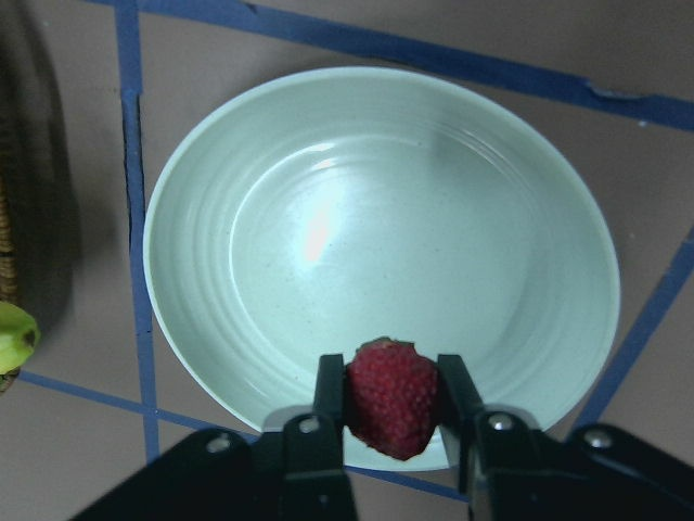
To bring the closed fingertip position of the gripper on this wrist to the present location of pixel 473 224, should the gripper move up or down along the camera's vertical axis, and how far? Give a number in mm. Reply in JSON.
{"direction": "up", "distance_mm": 53}

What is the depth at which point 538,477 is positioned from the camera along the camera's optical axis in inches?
3.36

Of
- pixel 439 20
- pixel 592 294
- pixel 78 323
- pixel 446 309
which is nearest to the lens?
pixel 439 20

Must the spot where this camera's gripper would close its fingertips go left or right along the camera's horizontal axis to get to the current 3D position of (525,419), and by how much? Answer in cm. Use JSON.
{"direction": "right", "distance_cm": 2.6}

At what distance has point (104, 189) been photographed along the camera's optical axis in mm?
233

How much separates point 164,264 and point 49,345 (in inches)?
5.13

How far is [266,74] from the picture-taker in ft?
0.634

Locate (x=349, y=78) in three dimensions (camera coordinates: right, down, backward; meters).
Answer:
(-0.002, -0.060, -0.168)

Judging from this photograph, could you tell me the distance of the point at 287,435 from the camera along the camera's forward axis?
0.107 m

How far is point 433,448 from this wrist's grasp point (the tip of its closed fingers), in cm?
11.0

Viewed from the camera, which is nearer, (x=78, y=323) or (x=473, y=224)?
(x=473, y=224)

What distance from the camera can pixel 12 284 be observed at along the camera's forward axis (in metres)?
0.224

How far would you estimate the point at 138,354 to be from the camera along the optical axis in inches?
11.26

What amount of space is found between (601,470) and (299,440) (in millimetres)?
60

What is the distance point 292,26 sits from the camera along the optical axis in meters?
0.182

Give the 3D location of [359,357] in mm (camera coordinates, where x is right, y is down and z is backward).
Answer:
(1, 28, -146)

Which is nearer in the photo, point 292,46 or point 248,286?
point 292,46

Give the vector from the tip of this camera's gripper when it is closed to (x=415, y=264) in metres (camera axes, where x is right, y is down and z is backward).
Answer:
(0.014, -0.036, -0.058)

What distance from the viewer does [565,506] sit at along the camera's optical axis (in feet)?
0.260

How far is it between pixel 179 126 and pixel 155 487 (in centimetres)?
15.8

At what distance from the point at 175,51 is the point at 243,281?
10.1cm

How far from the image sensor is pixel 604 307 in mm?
194

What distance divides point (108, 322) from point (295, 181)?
0.148 metres

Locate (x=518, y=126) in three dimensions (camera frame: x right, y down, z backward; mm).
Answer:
(53, -43, -164)

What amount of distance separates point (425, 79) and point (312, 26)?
50 millimetres

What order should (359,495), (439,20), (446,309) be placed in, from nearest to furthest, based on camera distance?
(439,20), (446,309), (359,495)
